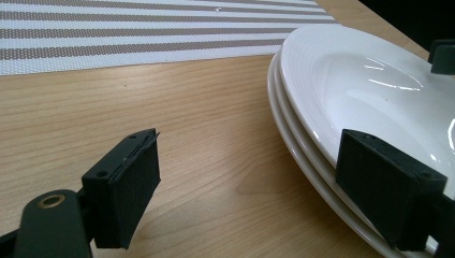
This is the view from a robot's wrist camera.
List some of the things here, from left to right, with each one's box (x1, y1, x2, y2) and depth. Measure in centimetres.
striped placemat: [0, 0, 336, 75], 16.6 cm
white plate: [267, 61, 403, 257], 11.2 cm
white plate: [273, 53, 437, 257], 11.5 cm
white plate: [280, 25, 455, 199], 19.7 cm

